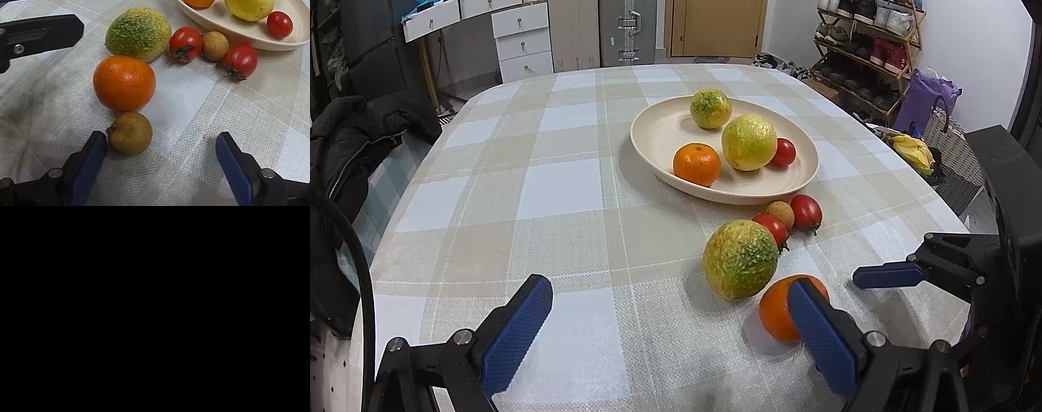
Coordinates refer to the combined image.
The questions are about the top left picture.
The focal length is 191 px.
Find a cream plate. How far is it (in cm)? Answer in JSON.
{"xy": [303, 28], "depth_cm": 18.6}
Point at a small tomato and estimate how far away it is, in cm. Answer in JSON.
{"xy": [279, 24], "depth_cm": 16.5}
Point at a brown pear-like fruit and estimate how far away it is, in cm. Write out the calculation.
Position in the image: (129, 134)
Endpoints: (113, 122), (147, 148)
Span in pixels = √((147 − 113)² + (148 − 122)²) = 43 px
Actual span ≈ 2.6 cm
Distance = focal length × actual span / span in pixels = 191 × 2.6 / 43 = 11.5 cm
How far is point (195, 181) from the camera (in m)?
0.11
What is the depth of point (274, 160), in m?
0.12
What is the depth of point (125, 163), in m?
0.12
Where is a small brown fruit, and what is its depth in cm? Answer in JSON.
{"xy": [215, 45], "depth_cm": 15.1}
